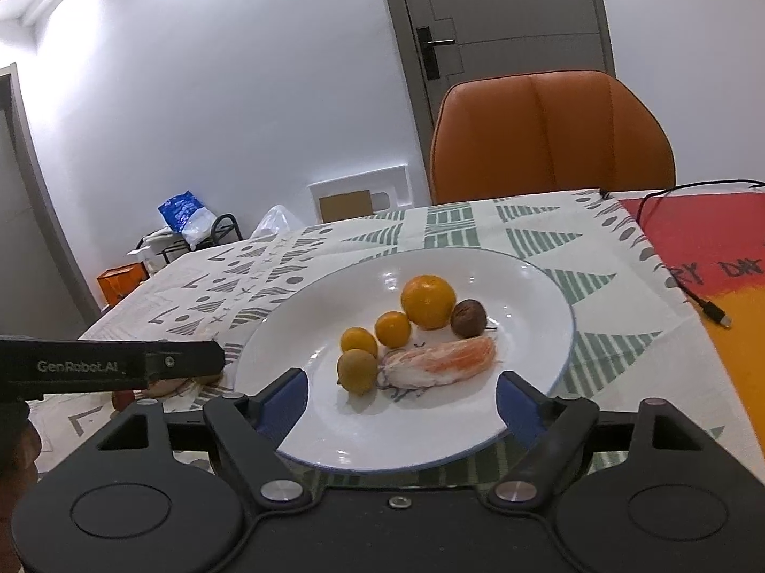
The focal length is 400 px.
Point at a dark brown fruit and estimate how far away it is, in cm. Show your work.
Position in the image: (470, 314)
Edges: (450, 323), (486, 314)
Size in the image = sqrt((486 - 450)**2 + (323 - 314)**2) = 37 px
Real size ~ 2.4 cm
Depth = focal length * real size / size in the image = 400 * 2.4 / 37 = 25.9 cm
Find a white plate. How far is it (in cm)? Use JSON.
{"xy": [384, 430], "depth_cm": 20.8}
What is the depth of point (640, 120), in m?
0.608
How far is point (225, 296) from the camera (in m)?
0.423
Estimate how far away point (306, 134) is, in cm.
168.7
